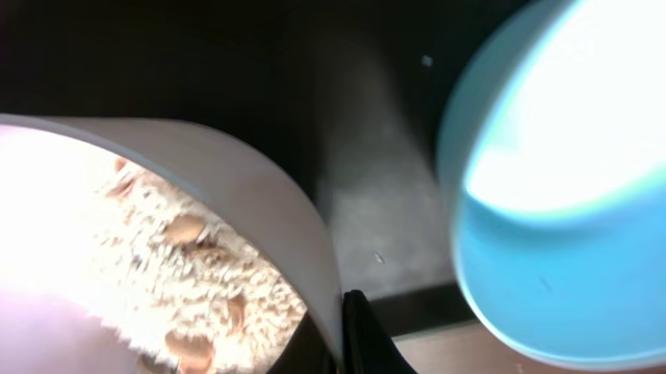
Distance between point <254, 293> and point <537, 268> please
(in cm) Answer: 10.5 centimetres
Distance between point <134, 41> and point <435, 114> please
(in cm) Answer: 9.5 centimetres
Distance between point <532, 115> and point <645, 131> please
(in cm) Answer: 4.4 centimetres
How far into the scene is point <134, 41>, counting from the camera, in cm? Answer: 9.7 centimetres
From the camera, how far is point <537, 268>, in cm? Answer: 12.5 centimetres
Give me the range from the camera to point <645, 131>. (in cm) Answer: 11.8 centimetres
